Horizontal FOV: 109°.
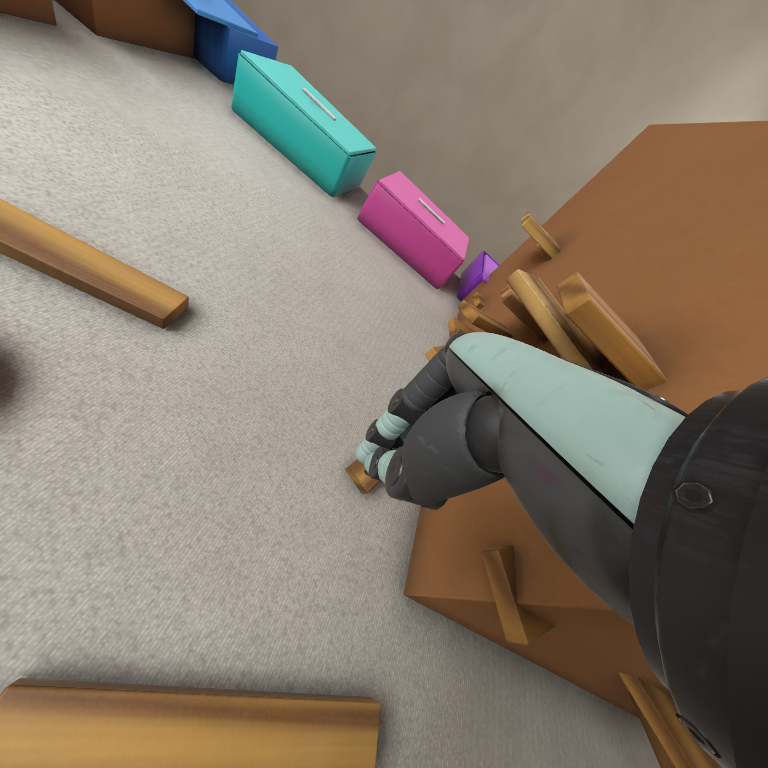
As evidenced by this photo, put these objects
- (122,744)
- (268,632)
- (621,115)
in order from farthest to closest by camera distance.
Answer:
(621,115) → (268,632) → (122,744)

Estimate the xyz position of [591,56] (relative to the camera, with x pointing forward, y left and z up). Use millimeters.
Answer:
(1531, -1174, 1854)

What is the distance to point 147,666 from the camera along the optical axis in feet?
0.59

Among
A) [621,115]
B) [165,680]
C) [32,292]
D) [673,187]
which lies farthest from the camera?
[621,115]

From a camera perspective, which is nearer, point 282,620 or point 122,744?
point 122,744

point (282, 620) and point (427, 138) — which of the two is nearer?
point (282, 620)

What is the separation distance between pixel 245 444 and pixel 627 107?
2.69 meters

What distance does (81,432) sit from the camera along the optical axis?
0.719ft

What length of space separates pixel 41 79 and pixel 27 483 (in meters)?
0.56

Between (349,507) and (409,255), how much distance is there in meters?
0.63

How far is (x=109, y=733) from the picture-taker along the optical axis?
0.15m

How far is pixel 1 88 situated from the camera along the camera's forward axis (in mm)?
328

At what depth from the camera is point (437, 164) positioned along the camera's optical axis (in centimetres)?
203.5

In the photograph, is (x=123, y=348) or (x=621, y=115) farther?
(x=621, y=115)

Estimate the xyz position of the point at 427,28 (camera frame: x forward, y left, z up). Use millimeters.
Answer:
(1631, -262, 2143)

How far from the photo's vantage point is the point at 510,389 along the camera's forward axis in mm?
71

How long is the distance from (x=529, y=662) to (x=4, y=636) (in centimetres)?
48.8

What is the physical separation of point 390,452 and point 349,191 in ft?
2.76

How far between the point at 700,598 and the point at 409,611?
341mm

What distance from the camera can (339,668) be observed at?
23.6 centimetres

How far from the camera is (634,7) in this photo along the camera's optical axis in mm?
1397

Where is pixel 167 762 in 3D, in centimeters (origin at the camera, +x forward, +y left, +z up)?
(15.8, 12.6, -22.1)

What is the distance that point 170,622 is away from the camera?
19.6cm
